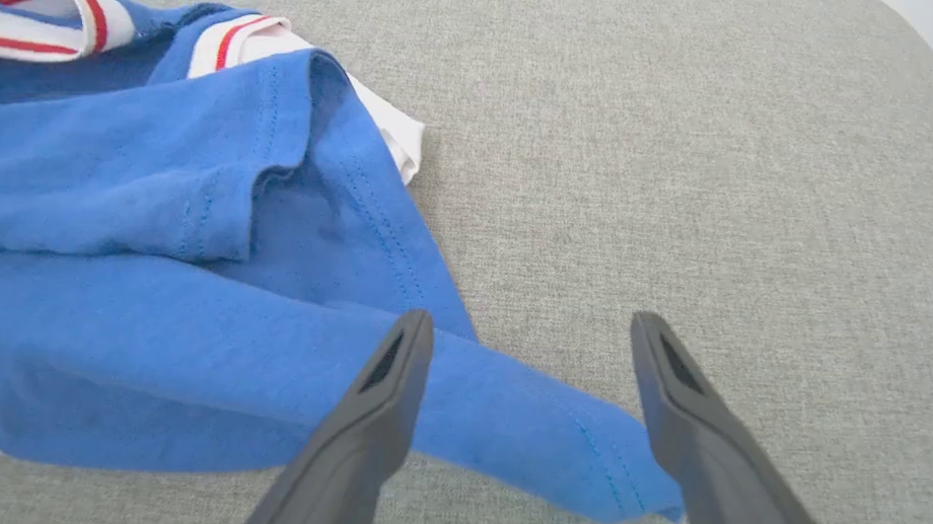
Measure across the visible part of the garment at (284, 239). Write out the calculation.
True span ~ 14.4 cm
Opposite edges: (260, 466), (305, 48)
Span in pixels = sqrt((305 - 260)**2 + (466 - 48)**2) = 420 px
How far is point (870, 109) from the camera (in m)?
0.28
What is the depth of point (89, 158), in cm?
15.7
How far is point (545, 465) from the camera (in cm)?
13.2
